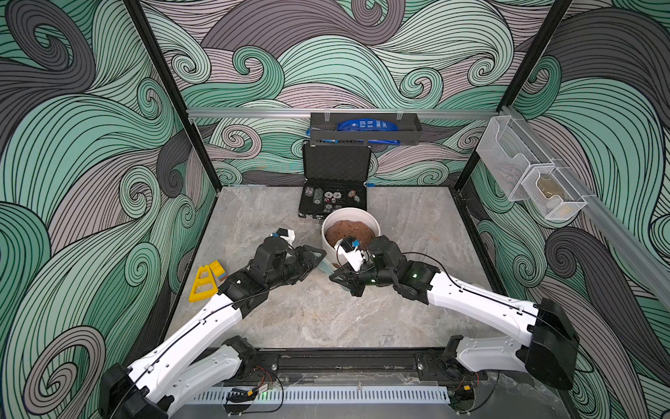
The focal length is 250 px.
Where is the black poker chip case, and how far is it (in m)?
(336, 175), 1.179 m
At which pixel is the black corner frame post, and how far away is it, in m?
(211, 175), 1.195 m
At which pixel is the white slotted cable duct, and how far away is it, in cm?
(325, 394), 71.0 cm
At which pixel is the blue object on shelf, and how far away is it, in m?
(343, 125), 0.949 m
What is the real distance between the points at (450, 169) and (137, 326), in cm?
133.8
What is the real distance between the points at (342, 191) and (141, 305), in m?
0.849
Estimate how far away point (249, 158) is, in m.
1.159
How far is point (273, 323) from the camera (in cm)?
82.9
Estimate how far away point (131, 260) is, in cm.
72.6
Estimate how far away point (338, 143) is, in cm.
91.6
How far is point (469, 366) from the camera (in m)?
0.615
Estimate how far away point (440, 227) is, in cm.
109.2
